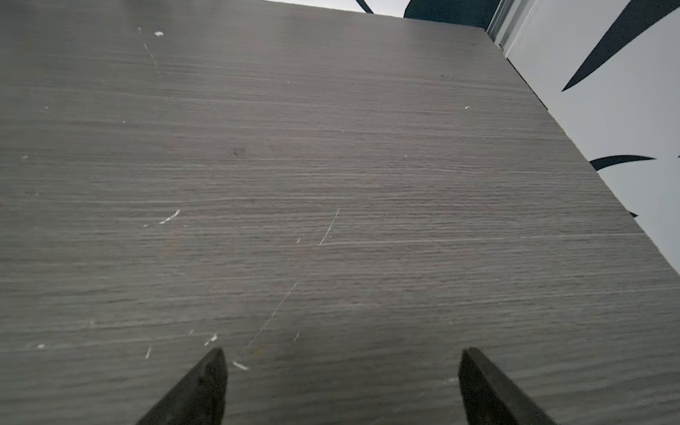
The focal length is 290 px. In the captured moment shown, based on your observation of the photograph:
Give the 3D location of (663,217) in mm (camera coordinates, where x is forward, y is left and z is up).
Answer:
(255, -298, -4)

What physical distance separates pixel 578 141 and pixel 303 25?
0.351 metres

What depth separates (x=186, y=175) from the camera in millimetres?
187

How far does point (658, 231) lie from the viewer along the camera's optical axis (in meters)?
0.257

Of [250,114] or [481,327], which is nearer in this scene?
[481,327]

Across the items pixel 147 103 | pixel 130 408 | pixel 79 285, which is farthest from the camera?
pixel 147 103

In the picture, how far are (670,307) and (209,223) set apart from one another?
0.294 m

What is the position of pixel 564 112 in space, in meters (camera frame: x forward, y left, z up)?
(0.341, -0.280, 0.117)

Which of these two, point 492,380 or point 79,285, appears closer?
point 492,380

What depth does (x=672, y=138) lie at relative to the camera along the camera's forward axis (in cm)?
24.7

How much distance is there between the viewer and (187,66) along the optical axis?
0.836 feet

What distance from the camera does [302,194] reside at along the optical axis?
19.0 centimetres

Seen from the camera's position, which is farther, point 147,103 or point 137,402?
point 147,103

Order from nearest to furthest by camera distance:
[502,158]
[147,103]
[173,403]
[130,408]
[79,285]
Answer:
[173,403] < [130,408] < [79,285] < [147,103] < [502,158]

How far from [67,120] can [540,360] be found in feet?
1.075

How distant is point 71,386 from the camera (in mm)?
121

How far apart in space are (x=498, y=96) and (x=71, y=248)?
37.4 cm

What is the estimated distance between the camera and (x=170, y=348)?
0.132 meters

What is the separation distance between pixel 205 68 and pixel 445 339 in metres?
0.277

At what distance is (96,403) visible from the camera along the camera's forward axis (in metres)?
0.119

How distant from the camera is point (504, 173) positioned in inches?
9.14

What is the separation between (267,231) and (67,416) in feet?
0.342

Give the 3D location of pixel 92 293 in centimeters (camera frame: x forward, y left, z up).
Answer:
(14.1, 11.8, -3.6)
